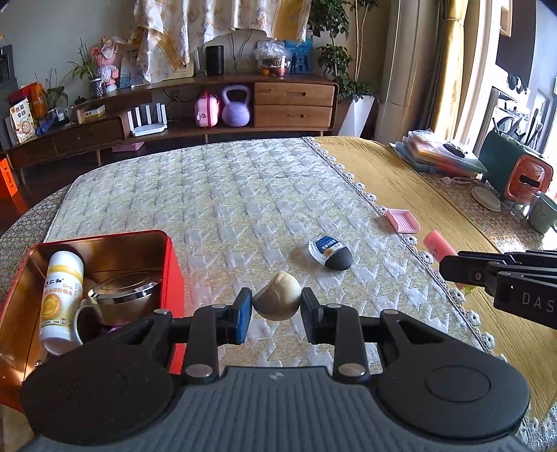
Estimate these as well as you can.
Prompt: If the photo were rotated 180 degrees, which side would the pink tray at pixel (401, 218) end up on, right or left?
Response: left

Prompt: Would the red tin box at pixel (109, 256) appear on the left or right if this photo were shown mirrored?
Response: right

